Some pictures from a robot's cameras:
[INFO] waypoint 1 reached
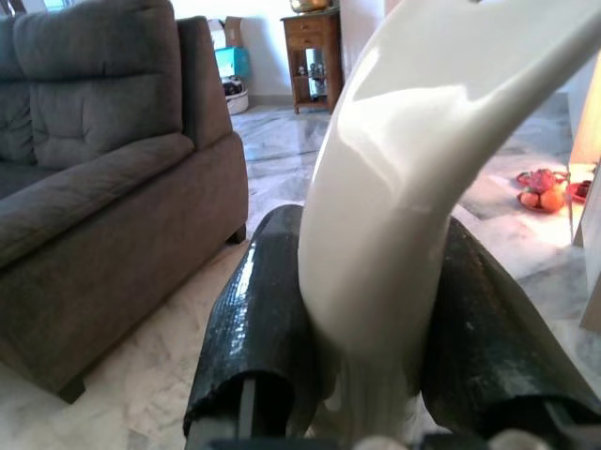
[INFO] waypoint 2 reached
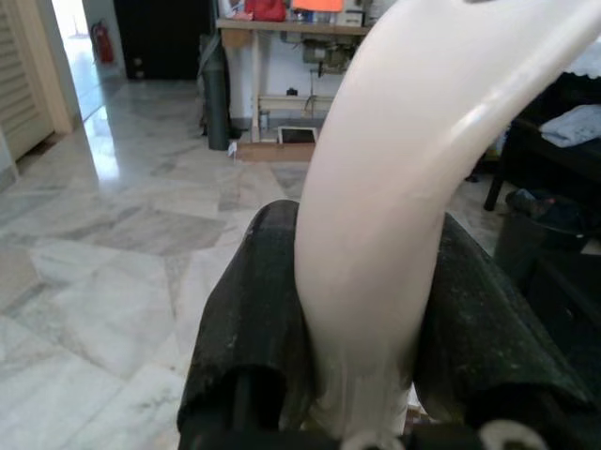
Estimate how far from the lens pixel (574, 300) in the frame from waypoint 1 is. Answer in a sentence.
From the look of it, pixel (574, 300) in the frame from waypoint 1 is 110.3 cm from the camera.
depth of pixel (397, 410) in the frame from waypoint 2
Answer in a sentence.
The depth of pixel (397, 410) in the frame from waypoint 2 is 7.1 cm.
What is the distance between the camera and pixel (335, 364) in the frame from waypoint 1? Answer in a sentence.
The camera is separated from pixel (335, 364) in the frame from waypoint 1 by 7.0 cm.
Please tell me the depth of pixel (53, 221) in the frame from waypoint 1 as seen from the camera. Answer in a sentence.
The estimated depth of pixel (53, 221) in the frame from waypoint 1 from the camera is 86.8 cm.
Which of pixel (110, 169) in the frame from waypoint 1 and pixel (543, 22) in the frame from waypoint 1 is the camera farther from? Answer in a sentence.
Seen from the camera, of pixel (110, 169) in the frame from waypoint 1 and pixel (543, 22) in the frame from waypoint 1 the further one is pixel (110, 169) in the frame from waypoint 1.
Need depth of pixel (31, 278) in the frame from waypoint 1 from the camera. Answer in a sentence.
Pixel (31, 278) in the frame from waypoint 1 lies at roughly 85.3 cm from the camera.
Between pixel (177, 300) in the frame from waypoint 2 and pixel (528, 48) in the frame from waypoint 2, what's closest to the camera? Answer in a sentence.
From the camera's viewpoint, the closer of pixel (177, 300) in the frame from waypoint 2 and pixel (528, 48) in the frame from waypoint 2 is pixel (528, 48) in the frame from waypoint 2.
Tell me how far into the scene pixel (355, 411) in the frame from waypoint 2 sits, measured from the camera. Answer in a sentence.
Relative to the camera, pixel (355, 411) in the frame from waypoint 2 sits at a depth of 6.7 cm.
